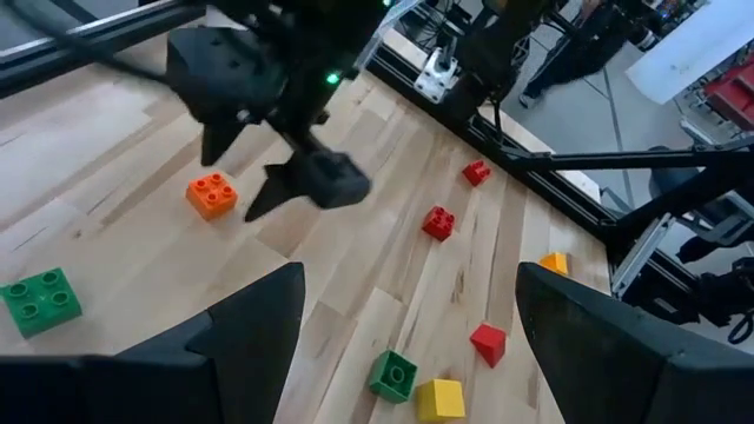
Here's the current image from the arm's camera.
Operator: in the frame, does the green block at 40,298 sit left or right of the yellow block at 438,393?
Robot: left
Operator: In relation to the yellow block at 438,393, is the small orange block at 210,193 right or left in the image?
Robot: left
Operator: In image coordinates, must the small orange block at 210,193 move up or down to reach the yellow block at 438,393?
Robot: down
